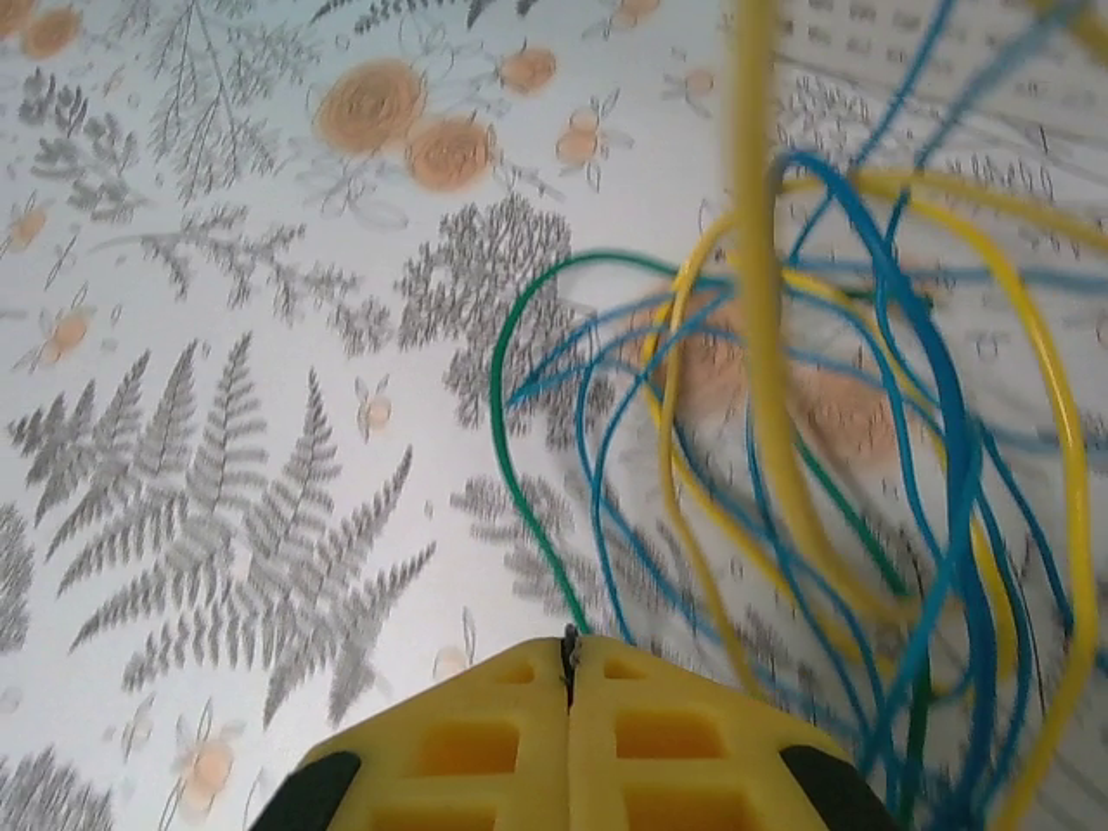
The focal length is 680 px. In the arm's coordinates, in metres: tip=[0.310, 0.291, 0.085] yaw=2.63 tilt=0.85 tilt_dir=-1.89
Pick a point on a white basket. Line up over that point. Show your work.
White basket: at (856, 38)
Spot straight below the gripper: (627, 679)
Gap right in the picture ~ 0.077 m
Gap up in the picture ~ 0.172 m
Picture right, in the arm's axes = (cos(yaw), sin(yaw)) = (cos(2.63), sin(2.63)) = (-0.872, 0.490)
Picture up, in the arm's axes = (-sin(yaw), cos(yaw)) = (-0.490, -0.872)
Move = gap right * picture right + gap up * picture up = 0.077 * (-0.872, 0.490) + 0.172 * (-0.490, -0.872) = (-0.151, -0.112) m
New position = tip + move = (0.310, 0.291) + (-0.151, -0.112) = (0.159, 0.179) m
Distance to move = sqrt((-0.151)**2 + (-0.112)**2) = 0.188 m
Lined up before the move (within 0.02 m)? 0.188 >= 0.02, so no
